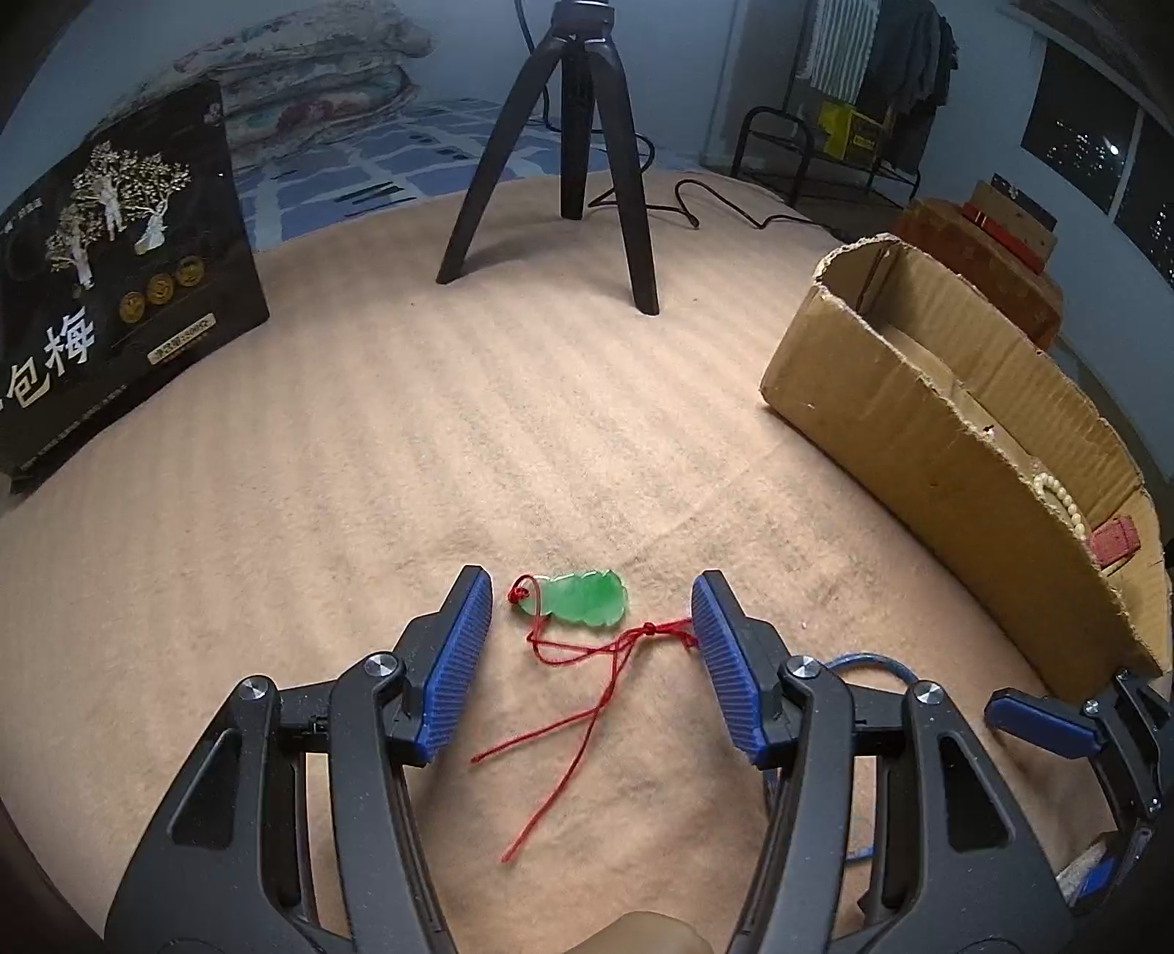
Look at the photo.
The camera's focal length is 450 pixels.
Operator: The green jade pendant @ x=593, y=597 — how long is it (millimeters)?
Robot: 25 mm
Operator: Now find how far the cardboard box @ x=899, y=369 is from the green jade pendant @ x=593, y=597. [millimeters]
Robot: 121 mm
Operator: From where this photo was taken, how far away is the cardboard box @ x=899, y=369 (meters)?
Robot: 0.119 m
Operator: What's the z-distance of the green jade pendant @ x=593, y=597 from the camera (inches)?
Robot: 5.0 in
